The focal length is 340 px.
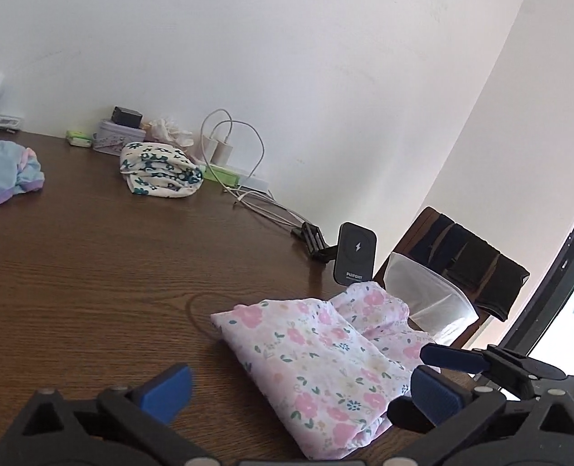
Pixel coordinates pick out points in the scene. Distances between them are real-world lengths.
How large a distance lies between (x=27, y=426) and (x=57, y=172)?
49.4 centimetres

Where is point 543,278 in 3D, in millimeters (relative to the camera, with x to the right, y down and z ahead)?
(927, 125, 956)

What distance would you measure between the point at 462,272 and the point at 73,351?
37.18 inches

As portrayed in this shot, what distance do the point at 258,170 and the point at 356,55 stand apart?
1.482 ft

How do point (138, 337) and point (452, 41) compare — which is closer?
point (138, 337)

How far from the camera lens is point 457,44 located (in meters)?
1.024

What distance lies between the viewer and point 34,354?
15.8 centimetres

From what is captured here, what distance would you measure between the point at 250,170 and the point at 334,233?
42.0 centimetres

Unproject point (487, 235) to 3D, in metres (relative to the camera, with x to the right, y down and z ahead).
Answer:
(0.767, -0.015, 1.138)

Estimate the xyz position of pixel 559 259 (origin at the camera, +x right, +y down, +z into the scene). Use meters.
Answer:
(0.969, 0.051, 0.917)

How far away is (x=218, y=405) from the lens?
0.197 metres

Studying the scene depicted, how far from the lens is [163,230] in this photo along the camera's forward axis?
0.410 meters

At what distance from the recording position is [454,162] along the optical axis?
126.8 cm

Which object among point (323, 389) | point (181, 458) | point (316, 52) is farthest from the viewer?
point (316, 52)

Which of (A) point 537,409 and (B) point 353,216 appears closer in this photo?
(A) point 537,409

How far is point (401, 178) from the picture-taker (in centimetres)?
122.2

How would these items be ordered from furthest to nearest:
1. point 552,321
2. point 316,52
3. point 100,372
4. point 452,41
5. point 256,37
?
point 452,41 > point 552,321 > point 316,52 > point 256,37 > point 100,372

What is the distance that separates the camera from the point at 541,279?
0.959m

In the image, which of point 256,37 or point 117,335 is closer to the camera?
point 117,335

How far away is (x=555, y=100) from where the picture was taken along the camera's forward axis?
952 mm

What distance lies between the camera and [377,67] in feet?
3.068

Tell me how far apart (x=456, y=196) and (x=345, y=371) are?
1.233 metres

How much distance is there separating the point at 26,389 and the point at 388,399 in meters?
0.247
